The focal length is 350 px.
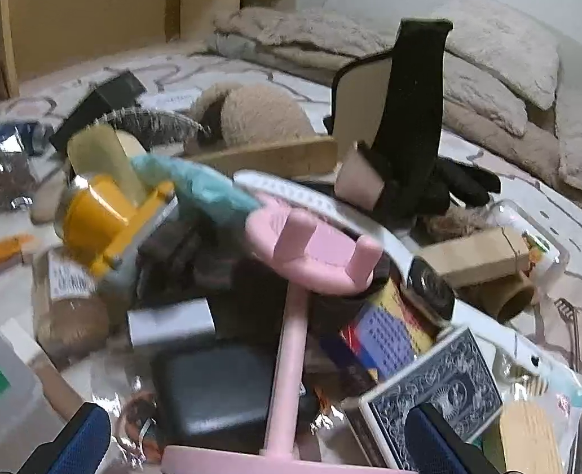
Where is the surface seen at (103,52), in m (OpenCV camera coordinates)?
(-0.532, -0.589, 0.837)

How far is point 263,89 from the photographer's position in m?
0.345

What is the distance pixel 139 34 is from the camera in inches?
36.36

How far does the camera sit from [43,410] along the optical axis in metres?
0.099

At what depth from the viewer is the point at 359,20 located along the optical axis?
764mm

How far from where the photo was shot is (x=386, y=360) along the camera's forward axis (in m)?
0.175

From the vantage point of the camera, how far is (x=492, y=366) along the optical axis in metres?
0.189

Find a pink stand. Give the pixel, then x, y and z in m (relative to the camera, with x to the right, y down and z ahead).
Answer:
(290, 370), at (0.000, 0.059, 0.148)

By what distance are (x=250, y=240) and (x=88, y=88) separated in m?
0.624

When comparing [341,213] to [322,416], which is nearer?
[322,416]

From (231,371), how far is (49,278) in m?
0.122

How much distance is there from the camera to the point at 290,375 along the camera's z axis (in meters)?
0.147

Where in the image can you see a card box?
(431, 398)

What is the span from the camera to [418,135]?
1.019ft

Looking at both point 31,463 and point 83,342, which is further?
point 83,342

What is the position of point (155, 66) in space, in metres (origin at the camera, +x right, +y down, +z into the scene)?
(-0.295, -0.410, 0.700)

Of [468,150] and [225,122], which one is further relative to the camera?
[468,150]

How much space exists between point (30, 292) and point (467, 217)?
36.2 centimetres

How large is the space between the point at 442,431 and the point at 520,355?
0.550ft
